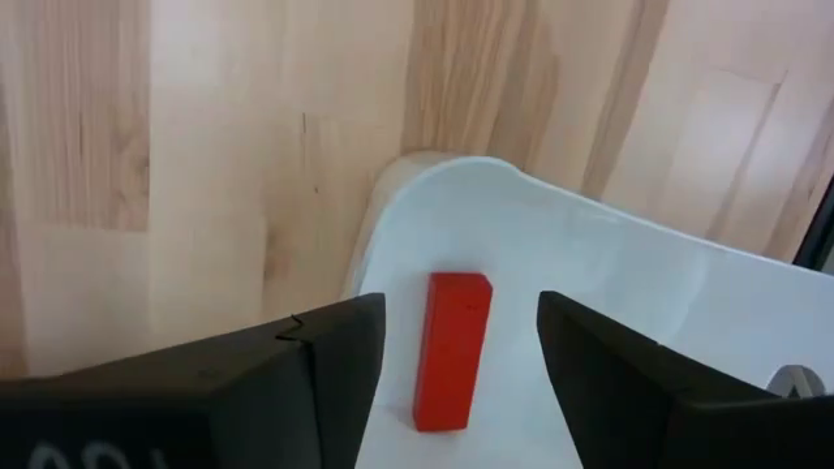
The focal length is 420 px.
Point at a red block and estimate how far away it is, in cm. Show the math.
Position in the image: (448, 351)
Edges: (421, 348), (480, 356)
Span in the image = sqrt((480 - 421)^2 + (356 - 348)^2) = 60 px
True span: about 2.9 cm
Depth = focal length * true span / span in the image = 420 * 2.9 / 60 = 20.3 cm
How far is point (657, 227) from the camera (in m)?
0.217
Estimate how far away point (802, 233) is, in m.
0.242
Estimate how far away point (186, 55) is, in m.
0.152
